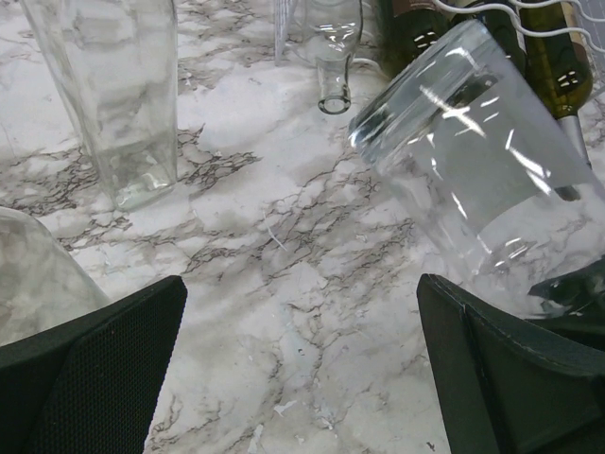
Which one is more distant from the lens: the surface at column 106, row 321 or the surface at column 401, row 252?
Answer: surface at column 401, row 252
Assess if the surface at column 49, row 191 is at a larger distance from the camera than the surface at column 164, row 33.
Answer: yes
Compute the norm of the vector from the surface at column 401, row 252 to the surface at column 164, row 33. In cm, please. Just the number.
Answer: 27.1
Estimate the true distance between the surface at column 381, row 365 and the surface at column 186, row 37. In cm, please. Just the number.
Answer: 34.9
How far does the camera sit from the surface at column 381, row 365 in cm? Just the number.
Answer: 33.9
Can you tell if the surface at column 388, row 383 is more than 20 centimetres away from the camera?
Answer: yes
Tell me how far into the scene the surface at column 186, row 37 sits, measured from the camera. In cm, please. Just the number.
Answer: 39.4
